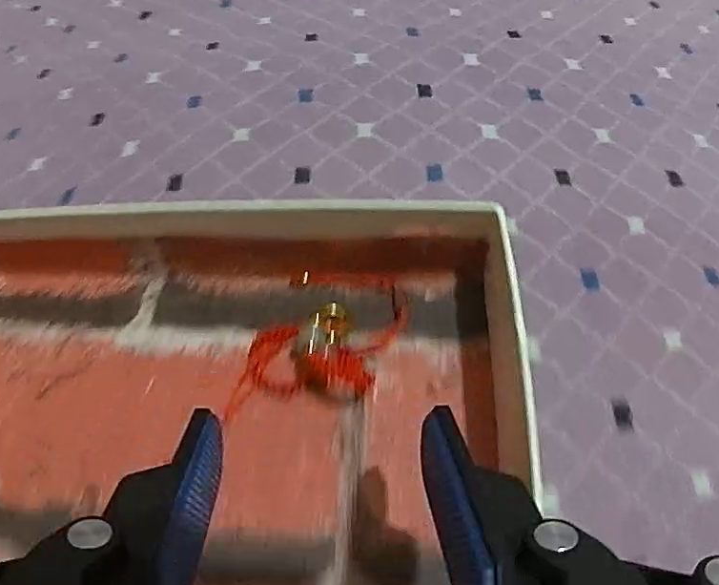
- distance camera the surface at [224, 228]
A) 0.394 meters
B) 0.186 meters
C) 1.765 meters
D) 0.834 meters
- B
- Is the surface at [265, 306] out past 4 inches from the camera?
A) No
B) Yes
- B
